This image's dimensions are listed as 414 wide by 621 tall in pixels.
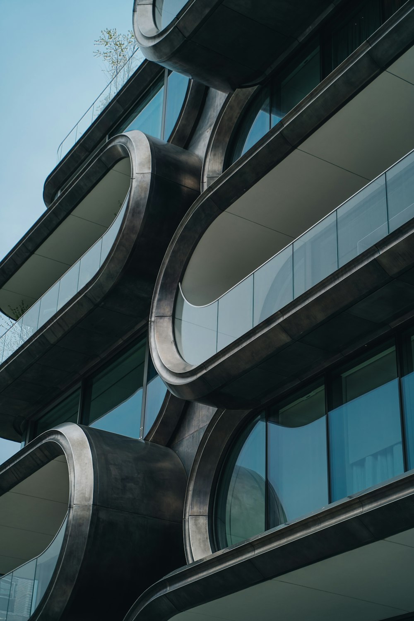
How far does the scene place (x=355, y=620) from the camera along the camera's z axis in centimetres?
1202

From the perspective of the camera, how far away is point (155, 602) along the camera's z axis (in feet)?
42.0

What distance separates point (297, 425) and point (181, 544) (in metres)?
3.78

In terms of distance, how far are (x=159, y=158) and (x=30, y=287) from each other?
9.65m

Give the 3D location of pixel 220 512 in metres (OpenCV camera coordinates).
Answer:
(0.24, 3.72, 14.99)

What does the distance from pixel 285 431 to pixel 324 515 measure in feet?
12.1

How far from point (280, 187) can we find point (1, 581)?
9652 millimetres

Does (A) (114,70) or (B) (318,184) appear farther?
(A) (114,70)

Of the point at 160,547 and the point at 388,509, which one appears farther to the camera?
the point at 160,547

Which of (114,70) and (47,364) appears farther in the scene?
(114,70)

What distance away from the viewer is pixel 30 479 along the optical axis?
59.3ft

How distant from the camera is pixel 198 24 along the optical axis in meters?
16.0

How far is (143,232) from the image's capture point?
58.4 feet

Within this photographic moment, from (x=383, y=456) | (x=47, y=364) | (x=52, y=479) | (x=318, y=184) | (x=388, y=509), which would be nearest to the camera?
(x=388, y=509)

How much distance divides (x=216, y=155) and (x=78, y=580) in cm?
937

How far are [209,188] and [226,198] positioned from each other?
0.39m

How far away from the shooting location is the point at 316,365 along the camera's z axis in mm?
12992

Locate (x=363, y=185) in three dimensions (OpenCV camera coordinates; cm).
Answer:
(276, -221, 1435)

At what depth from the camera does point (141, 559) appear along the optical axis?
14.9m

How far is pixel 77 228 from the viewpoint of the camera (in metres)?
23.1

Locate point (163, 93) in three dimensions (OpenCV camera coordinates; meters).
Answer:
(-1.17, -5.87, 22.02)

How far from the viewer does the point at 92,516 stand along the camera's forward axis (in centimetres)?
1452

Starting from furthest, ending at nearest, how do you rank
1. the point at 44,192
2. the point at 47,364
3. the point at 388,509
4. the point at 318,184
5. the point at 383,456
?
the point at 44,192
the point at 47,364
the point at 318,184
the point at 383,456
the point at 388,509
